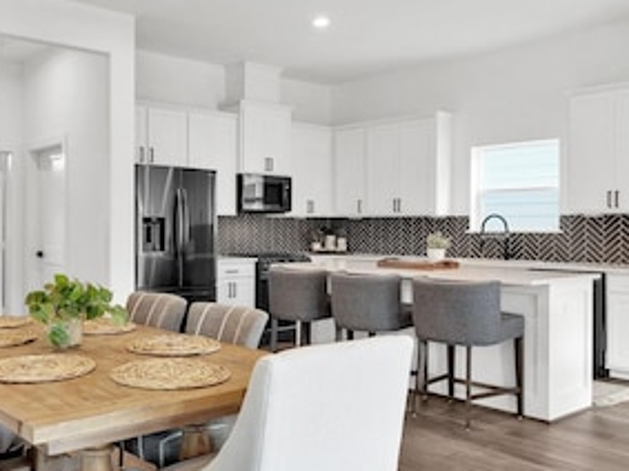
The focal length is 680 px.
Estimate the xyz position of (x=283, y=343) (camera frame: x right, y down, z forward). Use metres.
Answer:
(-0.34, 1.08, 6.81)

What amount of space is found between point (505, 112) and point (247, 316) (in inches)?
187

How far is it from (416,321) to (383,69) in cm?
402

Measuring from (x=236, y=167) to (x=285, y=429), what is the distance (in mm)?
5448

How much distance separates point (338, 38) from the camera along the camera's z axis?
6236 millimetres

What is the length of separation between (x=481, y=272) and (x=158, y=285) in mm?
2501

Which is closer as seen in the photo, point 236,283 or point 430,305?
point 430,305

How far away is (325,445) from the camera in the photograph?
1.51 metres

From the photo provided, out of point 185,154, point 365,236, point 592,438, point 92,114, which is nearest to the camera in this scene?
point 592,438

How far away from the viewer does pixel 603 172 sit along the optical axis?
602cm

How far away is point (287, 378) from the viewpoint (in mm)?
1366

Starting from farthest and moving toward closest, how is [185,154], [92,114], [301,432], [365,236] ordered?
[365,236] > [185,154] > [92,114] > [301,432]

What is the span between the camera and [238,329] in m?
2.73

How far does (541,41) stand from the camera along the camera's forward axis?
21.5 ft

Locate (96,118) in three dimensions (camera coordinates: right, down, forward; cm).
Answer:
(-172, -92, 518)

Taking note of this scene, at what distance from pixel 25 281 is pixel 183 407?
523cm

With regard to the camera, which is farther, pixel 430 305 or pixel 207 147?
pixel 207 147

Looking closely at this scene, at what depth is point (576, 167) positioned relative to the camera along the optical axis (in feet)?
20.3

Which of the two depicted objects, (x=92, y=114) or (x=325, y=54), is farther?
(x=325, y=54)

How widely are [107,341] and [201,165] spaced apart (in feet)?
13.0

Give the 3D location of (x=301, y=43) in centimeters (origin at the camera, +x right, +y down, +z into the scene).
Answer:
(-16, -172, 632)

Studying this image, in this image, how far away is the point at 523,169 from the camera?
6750 mm

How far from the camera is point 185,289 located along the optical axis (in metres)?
5.83
